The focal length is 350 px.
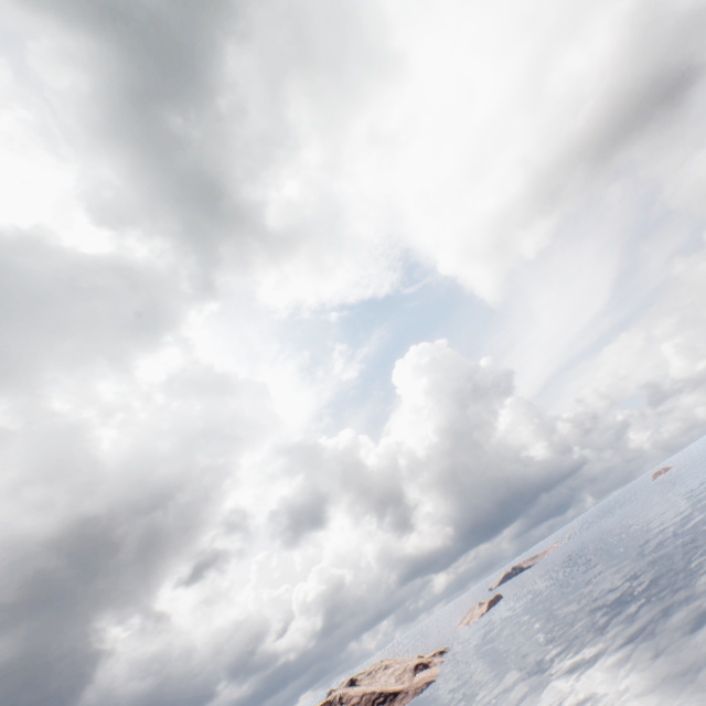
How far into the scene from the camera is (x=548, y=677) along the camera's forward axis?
54688 millimetres

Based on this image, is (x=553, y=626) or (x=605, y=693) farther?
(x=553, y=626)

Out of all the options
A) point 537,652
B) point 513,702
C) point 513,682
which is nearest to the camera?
point 513,702

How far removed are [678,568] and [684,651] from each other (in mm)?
31826

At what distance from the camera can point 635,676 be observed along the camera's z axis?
40.4 m

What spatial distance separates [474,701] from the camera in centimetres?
6544

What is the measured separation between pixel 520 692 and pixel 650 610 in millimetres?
24084

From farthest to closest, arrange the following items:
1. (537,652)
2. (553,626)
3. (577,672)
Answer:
1. (553,626)
2. (537,652)
3. (577,672)

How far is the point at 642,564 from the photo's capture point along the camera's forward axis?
7819 cm

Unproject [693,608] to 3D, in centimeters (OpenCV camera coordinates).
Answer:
(4489, 3369, 4656)

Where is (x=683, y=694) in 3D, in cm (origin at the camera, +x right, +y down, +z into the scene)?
(3083, 3186, 3294)

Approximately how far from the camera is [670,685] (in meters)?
35.3

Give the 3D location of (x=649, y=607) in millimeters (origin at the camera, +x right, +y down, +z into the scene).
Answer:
(46489, 39910, 55406)

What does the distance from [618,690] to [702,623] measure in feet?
42.3

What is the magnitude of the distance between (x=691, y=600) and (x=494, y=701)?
35224mm

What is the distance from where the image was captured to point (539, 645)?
7106cm

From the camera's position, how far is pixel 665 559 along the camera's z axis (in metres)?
71.3

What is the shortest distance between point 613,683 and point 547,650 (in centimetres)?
2936

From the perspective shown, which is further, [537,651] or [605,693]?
[537,651]

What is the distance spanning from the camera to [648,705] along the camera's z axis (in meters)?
34.6

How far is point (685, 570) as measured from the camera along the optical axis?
59.6m

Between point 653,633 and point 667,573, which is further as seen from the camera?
point 667,573

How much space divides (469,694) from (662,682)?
4926 cm
